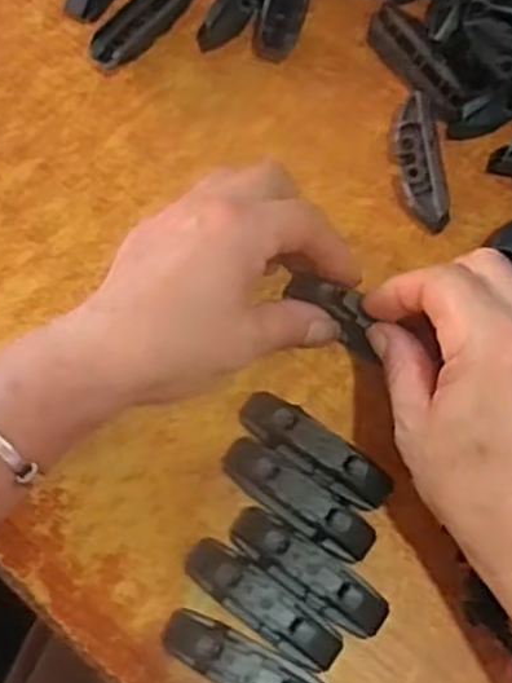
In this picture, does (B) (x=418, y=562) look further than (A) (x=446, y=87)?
No

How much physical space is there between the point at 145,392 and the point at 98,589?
0.095 metres

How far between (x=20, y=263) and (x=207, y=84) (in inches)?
5.57

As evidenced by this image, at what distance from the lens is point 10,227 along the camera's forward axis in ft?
1.390

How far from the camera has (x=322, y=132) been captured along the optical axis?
453 mm

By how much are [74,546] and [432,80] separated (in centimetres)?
29.7

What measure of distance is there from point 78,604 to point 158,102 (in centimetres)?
26.0

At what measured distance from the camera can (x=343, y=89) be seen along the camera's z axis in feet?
1.520

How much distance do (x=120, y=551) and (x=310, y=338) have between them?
5.09 inches

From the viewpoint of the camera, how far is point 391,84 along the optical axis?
46.6 centimetres

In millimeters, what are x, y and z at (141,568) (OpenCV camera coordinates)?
(-51, 101, 374)

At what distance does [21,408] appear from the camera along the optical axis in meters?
0.319

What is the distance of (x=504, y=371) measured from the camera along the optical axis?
0.311m

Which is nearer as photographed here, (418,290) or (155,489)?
(418,290)

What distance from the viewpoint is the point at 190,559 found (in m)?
0.373

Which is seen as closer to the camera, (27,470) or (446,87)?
(27,470)

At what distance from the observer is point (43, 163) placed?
0.436m

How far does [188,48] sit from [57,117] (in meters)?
0.081

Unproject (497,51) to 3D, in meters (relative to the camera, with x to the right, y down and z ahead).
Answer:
(0.116, -0.140, 0.425)

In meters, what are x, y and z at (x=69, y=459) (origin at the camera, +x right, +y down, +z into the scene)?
(-0.086, 0.055, 0.385)

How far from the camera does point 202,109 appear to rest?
45.6 centimetres

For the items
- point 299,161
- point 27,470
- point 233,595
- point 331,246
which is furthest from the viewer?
point 299,161

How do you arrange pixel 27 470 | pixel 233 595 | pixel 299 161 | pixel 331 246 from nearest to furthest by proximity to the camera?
pixel 27 470, pixel 233 595, pixel 331 246, pixel 299 161
